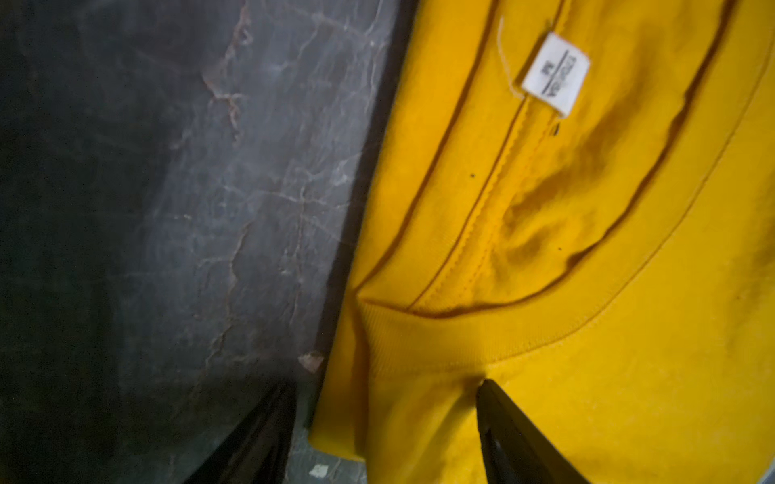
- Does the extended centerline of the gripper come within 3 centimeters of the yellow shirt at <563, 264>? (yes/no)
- no
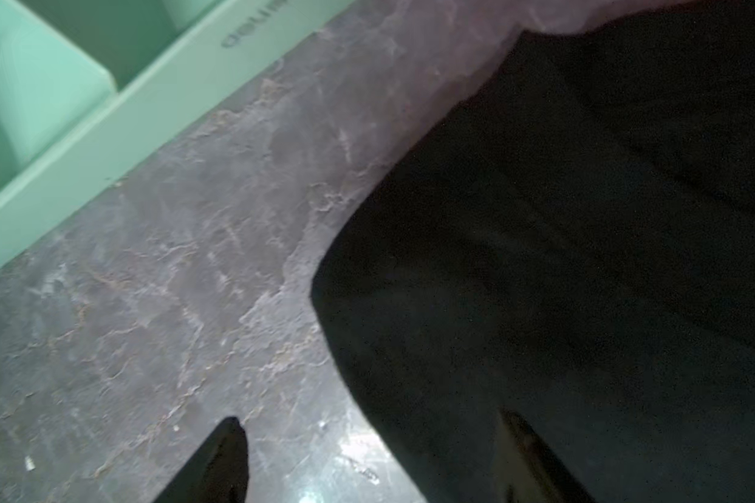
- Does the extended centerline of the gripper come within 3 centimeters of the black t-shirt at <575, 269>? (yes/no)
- no
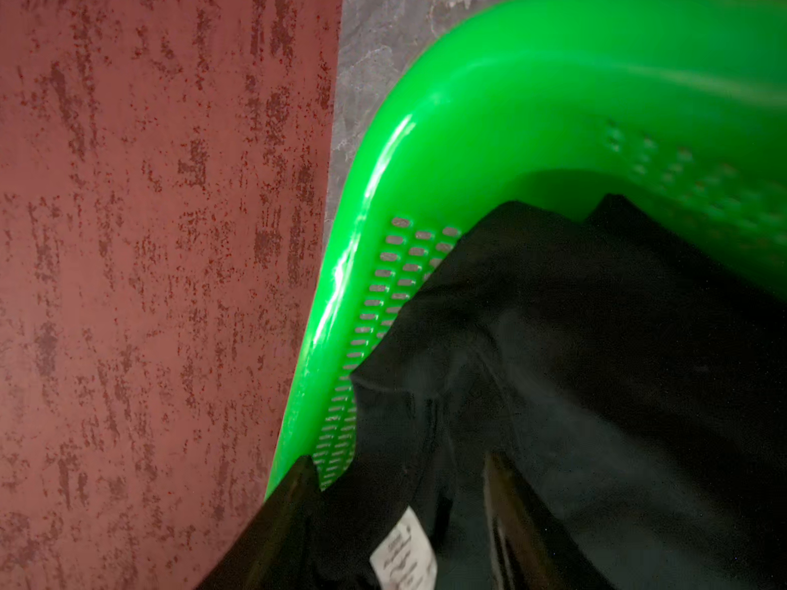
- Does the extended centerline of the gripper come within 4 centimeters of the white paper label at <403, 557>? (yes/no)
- no
